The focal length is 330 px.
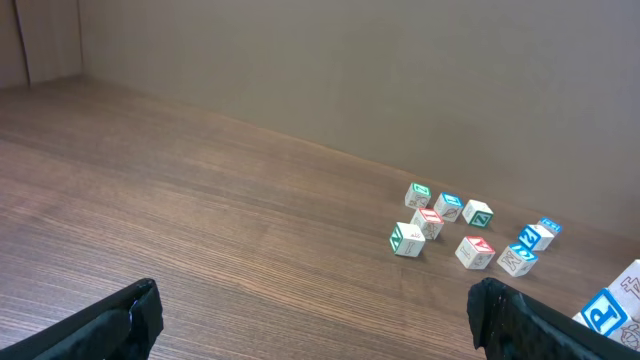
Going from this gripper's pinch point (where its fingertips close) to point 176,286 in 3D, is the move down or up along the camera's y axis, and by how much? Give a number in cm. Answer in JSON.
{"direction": "down", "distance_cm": 5.8}

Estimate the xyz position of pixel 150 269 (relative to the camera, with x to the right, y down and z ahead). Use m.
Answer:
(-0.152, 0.079, 0.287)

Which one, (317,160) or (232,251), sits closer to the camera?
(232,251)

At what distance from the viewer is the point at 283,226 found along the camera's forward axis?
15.28 inches

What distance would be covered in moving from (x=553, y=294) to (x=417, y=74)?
38.1 cm

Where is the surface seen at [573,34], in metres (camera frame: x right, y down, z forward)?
(0.388, -0.226, 0.495)

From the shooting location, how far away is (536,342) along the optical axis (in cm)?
7.0

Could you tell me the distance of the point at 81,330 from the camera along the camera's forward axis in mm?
65

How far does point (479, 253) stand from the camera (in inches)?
15.92

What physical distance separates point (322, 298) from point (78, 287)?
203 millimetres

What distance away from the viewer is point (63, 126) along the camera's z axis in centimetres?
44.7

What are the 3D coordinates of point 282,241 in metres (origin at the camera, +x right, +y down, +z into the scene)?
(-0.044, 0.068, 0.365)

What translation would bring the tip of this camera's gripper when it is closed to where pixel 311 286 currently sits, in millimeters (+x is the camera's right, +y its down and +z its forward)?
(-9, 70, 224)

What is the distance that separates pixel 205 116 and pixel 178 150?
14.8 centimetres

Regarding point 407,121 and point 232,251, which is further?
point 407,121

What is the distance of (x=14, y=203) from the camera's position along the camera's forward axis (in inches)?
12.18

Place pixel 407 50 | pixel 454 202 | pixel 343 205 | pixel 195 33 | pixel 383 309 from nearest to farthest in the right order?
pixel 383 309 → pixel 343 205 → pixel 454 202 → pixel 407 50 → pixel 195 33

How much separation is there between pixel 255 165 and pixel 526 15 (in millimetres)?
474

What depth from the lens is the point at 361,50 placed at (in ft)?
1.80

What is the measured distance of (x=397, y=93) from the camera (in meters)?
0.57

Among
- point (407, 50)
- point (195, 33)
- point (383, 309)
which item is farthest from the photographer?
point (195, 33)

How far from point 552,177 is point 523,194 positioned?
57mm

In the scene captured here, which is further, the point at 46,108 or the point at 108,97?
the point at 108,97

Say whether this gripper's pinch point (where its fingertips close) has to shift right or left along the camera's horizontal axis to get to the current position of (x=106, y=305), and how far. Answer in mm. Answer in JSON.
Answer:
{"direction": "left", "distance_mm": 49}

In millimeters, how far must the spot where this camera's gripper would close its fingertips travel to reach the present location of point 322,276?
249

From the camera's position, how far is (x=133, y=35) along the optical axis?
591mm

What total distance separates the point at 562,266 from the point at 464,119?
277mm
